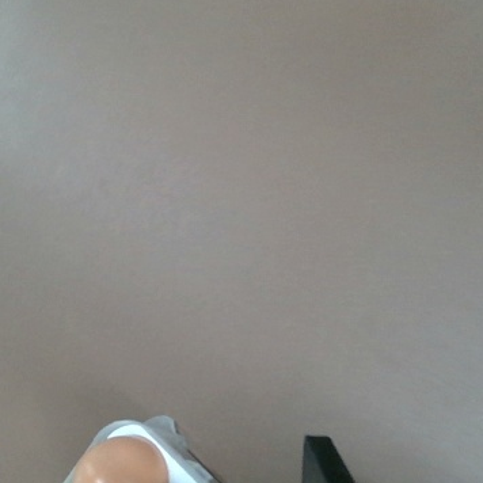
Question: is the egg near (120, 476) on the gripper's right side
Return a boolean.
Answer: False

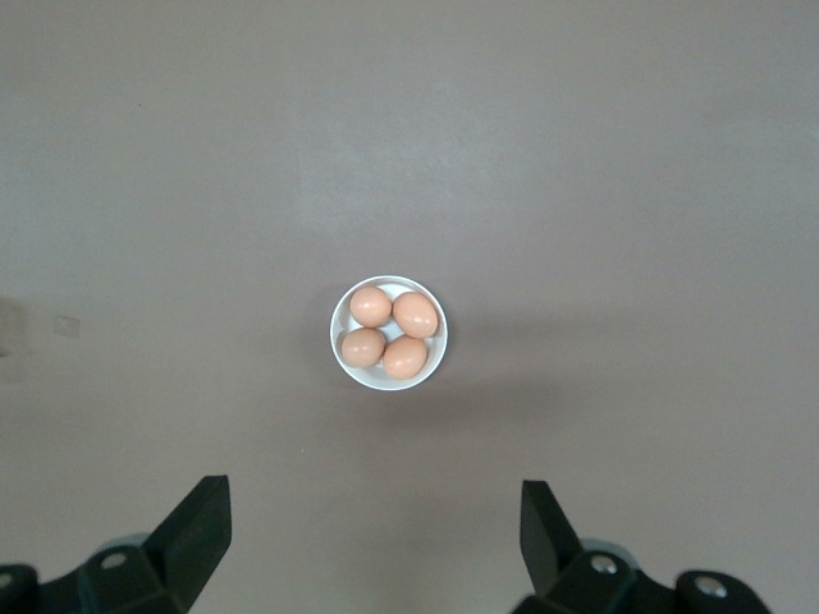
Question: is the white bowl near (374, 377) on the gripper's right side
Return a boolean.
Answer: False

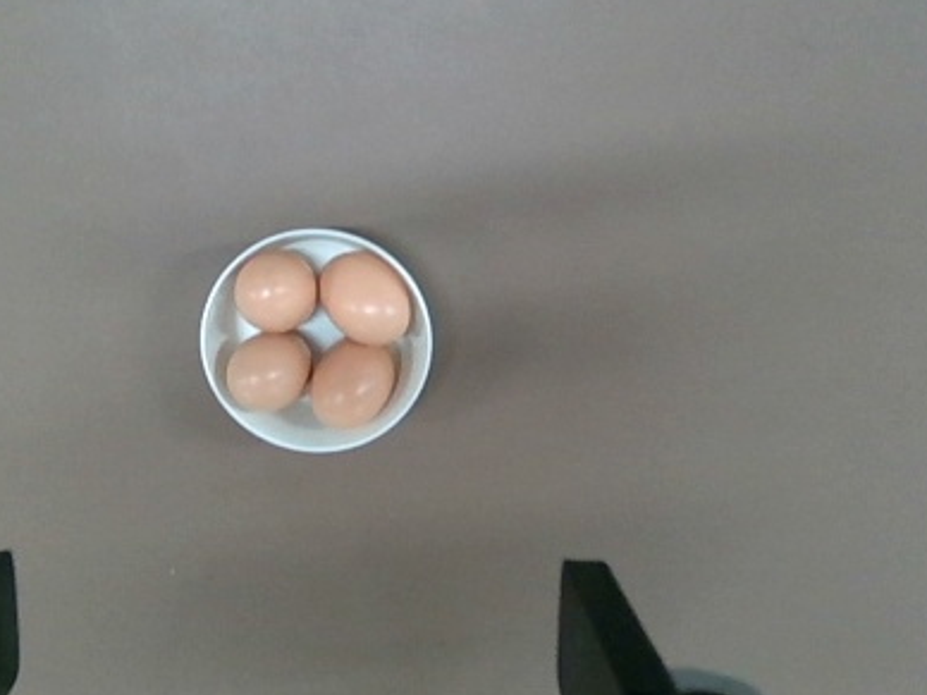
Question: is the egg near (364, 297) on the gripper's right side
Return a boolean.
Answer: True

